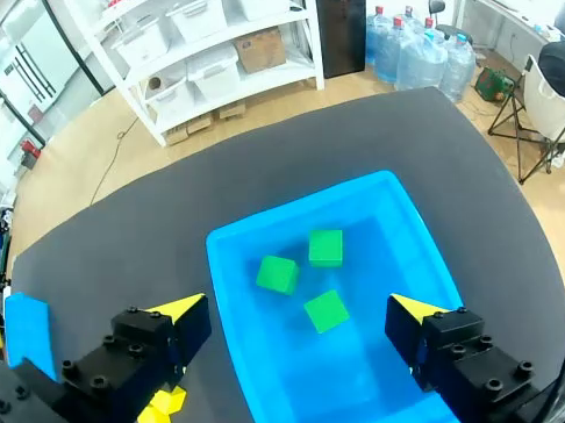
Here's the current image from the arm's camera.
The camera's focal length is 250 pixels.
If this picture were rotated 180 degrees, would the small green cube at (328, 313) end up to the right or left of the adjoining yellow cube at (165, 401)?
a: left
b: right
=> a
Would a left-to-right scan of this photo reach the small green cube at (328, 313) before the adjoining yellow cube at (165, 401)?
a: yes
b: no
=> b
